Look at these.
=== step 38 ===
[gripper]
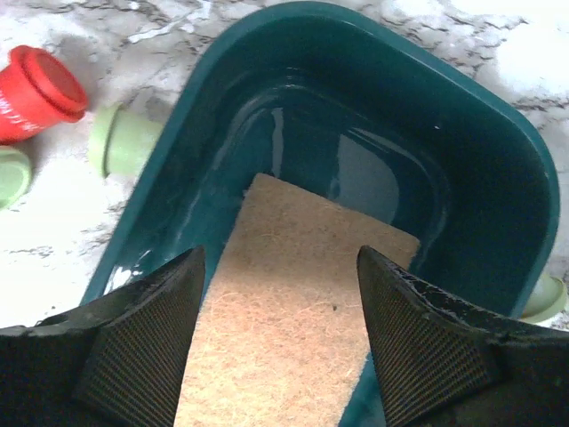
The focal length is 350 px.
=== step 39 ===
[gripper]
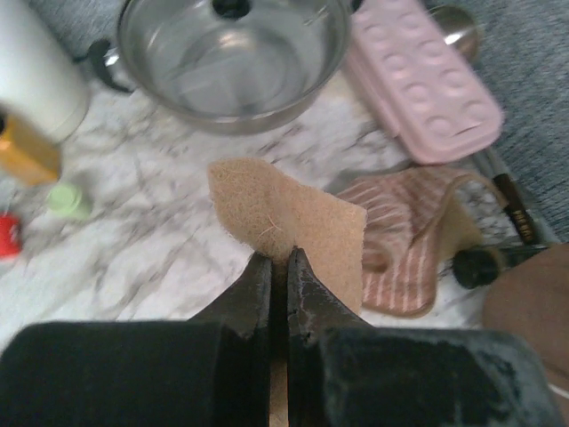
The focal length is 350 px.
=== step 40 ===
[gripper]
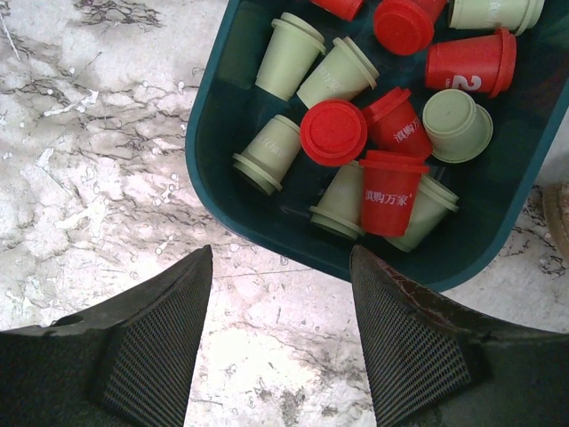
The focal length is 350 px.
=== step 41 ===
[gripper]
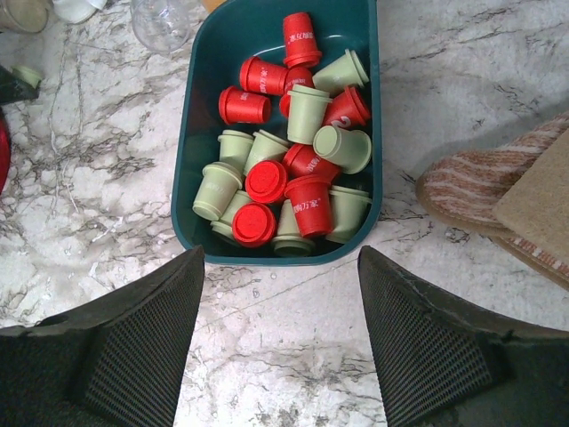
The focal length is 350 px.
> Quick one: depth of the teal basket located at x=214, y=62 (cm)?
Roughly 33.5 centimeters
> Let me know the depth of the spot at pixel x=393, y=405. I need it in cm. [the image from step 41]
Roughly 10.1 centimeters
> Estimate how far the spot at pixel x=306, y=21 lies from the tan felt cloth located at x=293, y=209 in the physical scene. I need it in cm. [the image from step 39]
Roughly 40.5 centimeters
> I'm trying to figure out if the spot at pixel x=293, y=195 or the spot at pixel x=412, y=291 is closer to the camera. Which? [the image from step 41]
The spot at pixel x=412, y=291
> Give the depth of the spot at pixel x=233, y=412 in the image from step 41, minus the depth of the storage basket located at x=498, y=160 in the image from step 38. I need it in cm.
12.3 centimeters
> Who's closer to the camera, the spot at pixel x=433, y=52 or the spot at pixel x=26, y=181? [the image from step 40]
The spot at pixel x=433, y=52
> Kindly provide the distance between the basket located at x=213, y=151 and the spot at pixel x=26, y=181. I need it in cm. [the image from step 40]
Roughly 17.3 centimeters
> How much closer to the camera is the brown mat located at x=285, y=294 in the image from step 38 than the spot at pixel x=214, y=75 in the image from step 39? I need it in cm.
28.4 centimeters
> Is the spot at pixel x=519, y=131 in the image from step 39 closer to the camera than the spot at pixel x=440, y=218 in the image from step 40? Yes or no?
No
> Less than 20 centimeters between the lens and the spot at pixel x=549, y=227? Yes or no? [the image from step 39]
No
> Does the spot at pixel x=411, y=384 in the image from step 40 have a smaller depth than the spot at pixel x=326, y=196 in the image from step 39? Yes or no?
Yes
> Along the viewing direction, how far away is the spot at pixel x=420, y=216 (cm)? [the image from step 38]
Roughly 20.9 centimeters
